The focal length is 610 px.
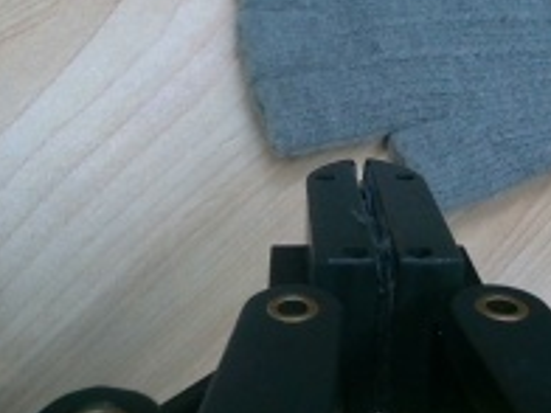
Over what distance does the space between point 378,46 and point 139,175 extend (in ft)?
0.269

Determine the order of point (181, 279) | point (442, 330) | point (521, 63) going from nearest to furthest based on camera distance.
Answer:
point (442, 330) < point (181, 279) < point (521, 63)

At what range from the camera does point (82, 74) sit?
0.605 ft

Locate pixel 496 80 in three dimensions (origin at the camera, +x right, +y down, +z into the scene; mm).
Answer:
(69, -39, 186)

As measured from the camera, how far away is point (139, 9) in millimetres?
193

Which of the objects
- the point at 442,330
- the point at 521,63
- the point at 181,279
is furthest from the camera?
the point at 521,63

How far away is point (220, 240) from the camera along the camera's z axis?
0.172 m

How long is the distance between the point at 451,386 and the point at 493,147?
0.384ft

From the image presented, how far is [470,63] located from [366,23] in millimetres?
35

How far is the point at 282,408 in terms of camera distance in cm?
5.9

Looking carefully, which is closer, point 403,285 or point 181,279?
point 403,285

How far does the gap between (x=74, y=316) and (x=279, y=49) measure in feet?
0.313

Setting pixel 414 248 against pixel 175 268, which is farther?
pixel 175 268

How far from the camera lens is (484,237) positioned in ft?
0.586

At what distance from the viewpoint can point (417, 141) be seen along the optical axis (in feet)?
0.586

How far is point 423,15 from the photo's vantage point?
192mm

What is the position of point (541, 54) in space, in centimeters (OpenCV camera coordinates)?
(8.5, -4.8, 19.0)

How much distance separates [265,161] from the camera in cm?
18.1

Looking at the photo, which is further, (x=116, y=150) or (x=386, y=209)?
(x=116, y=150)

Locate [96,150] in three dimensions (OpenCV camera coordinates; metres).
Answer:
(-0.050, -0.016, 0.178)

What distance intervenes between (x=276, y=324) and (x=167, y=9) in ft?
0.480

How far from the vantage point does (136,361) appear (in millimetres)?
160
